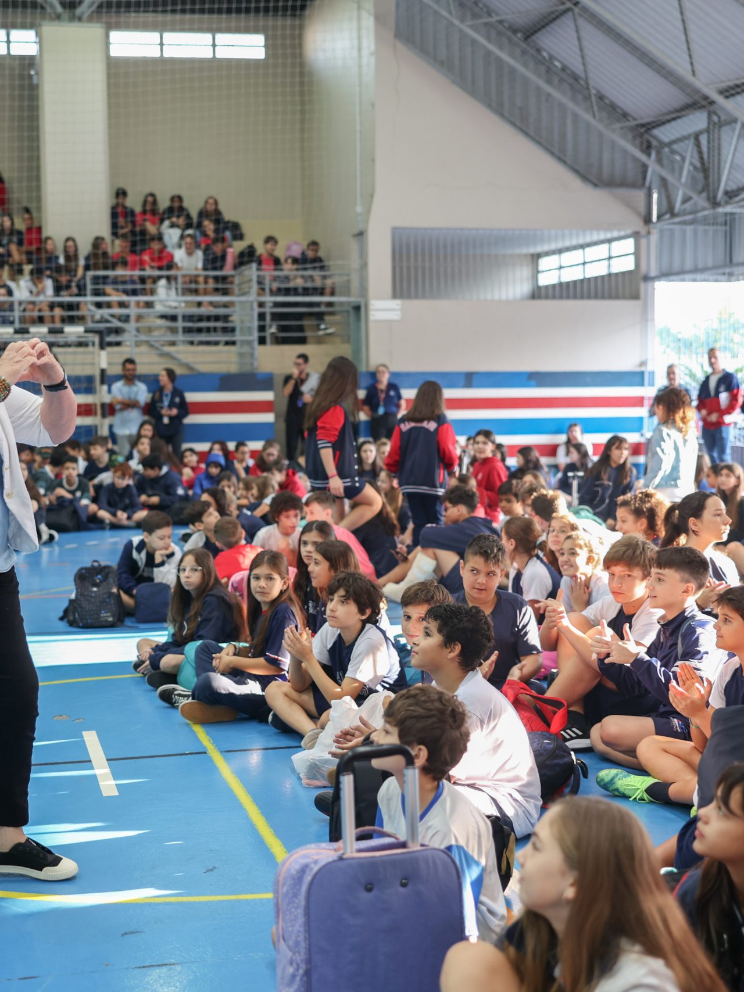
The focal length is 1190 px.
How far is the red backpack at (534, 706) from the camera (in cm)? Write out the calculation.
Edges: (500, 691), (567, 720)
Real size: about 31.4 cm
Apparent size = sqrt((567 - 500)^2 + (720 - 691)^2) = 73 px
Depth = focal length * real size / apparent size = 1190 * 31.4 / 73 = 511.9 cm
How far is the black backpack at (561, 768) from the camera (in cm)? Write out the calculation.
Edges: (531, 731), (546, 806)
Real size: about 29.2 cm
Apparent size = sqrt((546 - 531)^2 + (806 - 731)^2) = 76 px
Depth = focal length * real size / apparent size = 1190 * 29.2 / 76 = 457.2 cm
